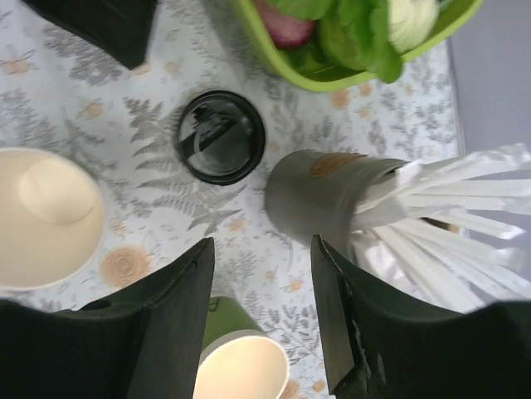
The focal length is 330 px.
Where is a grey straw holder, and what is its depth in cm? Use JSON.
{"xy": [316, 187], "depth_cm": 28.2}
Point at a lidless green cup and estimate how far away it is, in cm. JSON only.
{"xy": [242, 363], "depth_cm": 28.4}
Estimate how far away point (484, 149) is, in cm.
46.5
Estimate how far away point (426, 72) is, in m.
0.42
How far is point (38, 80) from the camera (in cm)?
26.9
